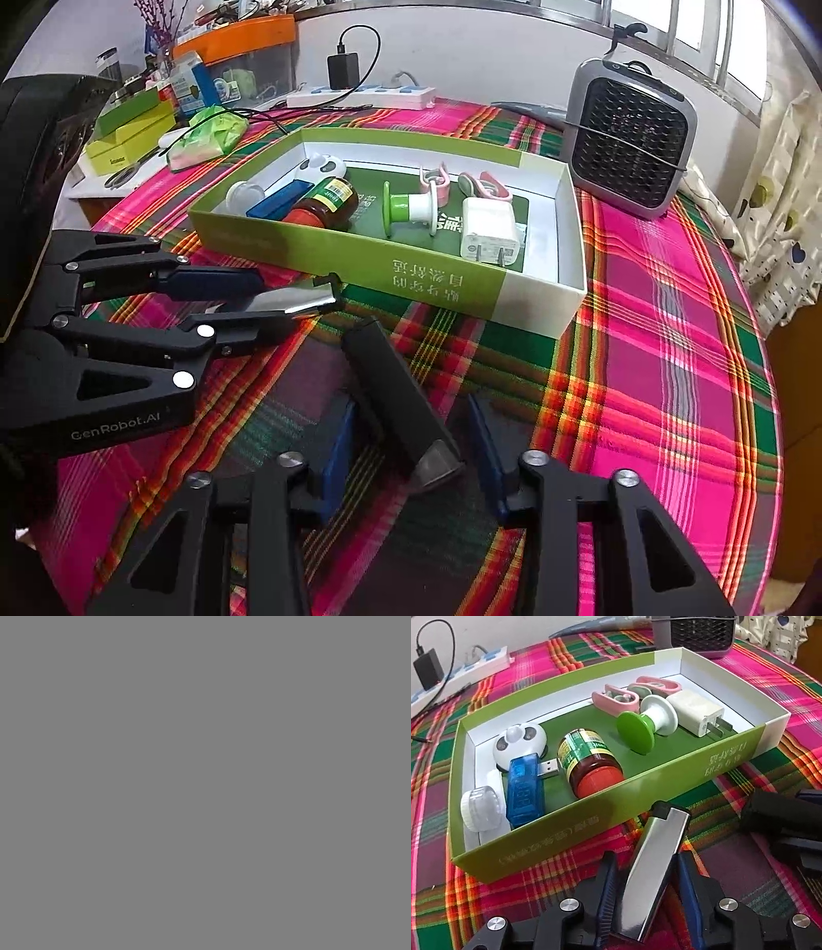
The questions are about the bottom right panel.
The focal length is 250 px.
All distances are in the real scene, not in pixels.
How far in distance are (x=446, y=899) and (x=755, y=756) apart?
9.51 inches

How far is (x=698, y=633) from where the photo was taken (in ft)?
0.825

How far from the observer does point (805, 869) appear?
3.47 inches

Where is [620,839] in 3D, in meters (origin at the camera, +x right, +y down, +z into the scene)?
(0.002, 0.031, 0.136)

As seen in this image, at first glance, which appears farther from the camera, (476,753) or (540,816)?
(476,753)

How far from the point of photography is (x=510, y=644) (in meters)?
0.497

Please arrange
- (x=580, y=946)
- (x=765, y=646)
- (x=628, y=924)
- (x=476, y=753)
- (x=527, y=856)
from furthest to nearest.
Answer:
(x=765, y=646) → (x=476, y=753) → (x=527, y=856) → (x=628, y=924) → (x=580, y=946)

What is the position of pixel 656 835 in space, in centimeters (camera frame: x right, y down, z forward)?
(2.0, 2.7, 12.1)

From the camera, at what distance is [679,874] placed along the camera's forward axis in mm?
102

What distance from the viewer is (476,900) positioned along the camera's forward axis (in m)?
0.117

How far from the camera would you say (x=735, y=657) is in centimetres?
30.4

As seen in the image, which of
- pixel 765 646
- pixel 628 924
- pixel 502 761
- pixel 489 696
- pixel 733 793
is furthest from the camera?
pixel 765 646

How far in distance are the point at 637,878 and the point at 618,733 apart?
12.0 cm

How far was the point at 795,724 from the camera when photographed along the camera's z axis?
190 mm

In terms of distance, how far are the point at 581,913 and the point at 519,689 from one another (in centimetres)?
27.7

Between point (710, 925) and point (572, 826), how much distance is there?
0.079 metres

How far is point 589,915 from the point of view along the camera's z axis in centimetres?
7.5

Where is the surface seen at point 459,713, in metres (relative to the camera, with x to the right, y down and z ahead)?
(-0.208, -0.091, 0.265)

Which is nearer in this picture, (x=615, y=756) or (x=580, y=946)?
(x=580, y=946)

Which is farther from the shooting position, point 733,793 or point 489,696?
point 489,696

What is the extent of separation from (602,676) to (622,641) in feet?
0.658

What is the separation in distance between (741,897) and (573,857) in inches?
3.70

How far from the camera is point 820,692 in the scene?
0.239 m
